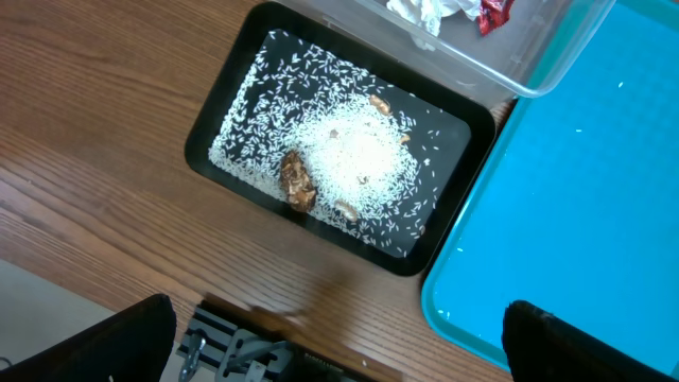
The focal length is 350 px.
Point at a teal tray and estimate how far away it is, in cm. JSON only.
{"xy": [562, 243], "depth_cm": 37.0}
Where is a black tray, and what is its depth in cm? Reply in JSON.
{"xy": [270, 17], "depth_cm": 35.4}
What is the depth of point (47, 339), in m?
0.39
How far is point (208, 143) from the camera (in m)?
0.38
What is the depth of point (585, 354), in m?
0.07
